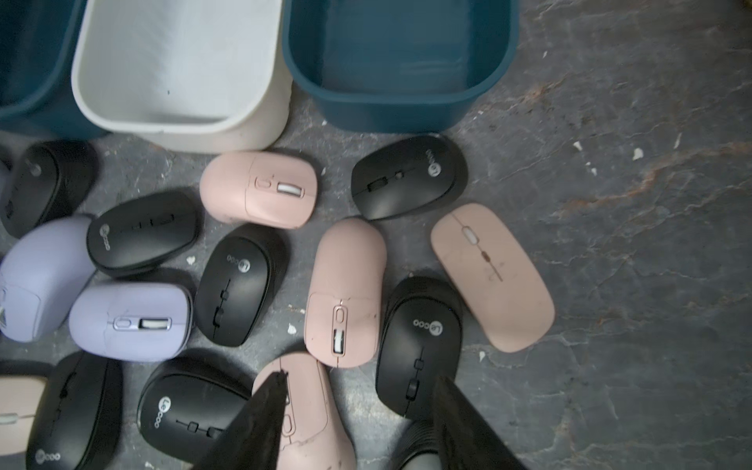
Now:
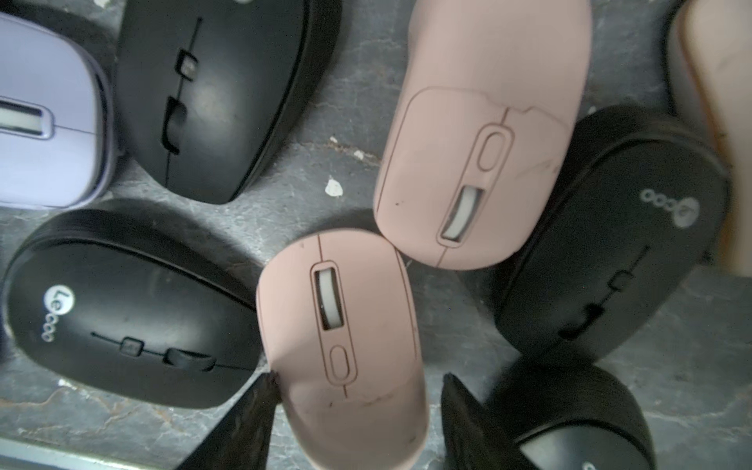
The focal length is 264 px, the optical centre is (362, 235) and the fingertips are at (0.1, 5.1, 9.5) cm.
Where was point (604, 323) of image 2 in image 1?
[422, 388]
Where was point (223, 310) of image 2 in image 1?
[235, 402]
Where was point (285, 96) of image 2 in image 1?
[263, 299]
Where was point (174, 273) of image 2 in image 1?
[214, 385]
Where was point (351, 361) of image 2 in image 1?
[292, 422]
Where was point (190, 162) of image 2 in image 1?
[224, 330]
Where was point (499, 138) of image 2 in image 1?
[341, 310]
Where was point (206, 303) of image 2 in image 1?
[228, 399]
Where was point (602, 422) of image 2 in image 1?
[436, 449]
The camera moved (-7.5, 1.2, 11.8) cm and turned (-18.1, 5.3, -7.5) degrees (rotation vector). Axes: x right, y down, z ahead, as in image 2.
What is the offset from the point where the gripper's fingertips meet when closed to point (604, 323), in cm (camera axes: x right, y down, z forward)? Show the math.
In image 1: (422, 388)
Lens distortion: small
Corrected for the turn = (422, 388) rotated by (18.1, -5.3, 7.5) degrees = (378, 294)
Parallax in x = 378 - 604 = -226 px
Pixels from centre = 378 - 362 = 16 px
Depth = (focal length * move right - pixels from centre * move ahead) / parallax = (264 * (-7.5) - 16 * 11.8) / (-226) = (-1980 - 188.8) / (-226) = -2168.8 / (-226) = 9.6 cm
Right of the camera ≈ 8.9 cm
Down from the camera ≈ 3.0 cm
From the fingertips = (right, down, depth) - fingertips = (8.9, 3.0, 9.6) - (0.1, 5.1, 9.5) = (8.8, -2.1, 0.1) cm
Between the fingers? no
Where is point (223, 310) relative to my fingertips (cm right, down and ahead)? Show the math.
In image 1: (235, 402)
Lens distortion: small, but non-square pixels can throw off triangulation
Estimated depth ≈ 10.2 cm
Right of the camera ≈ -5.4 cm
Down from the camera ≈ 2.7 cm
From the fingertips = (right, down, depth) - fingertips = (-5.4, 2.7, 10.2) - (0.1, 5.1, 9.5) = (-5.5, -2.4, 0.7) cm
Between the fingers? no
